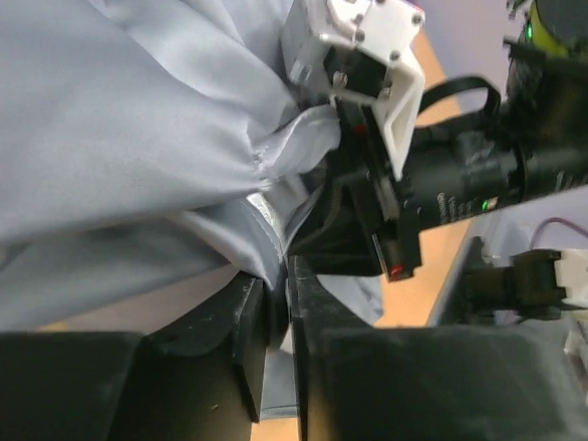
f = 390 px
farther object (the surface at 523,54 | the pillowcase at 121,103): surface at 523,54
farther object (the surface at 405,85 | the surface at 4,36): surface at 405,85
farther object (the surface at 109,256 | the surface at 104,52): surface at 109,256
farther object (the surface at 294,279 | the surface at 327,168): surface at 327,168
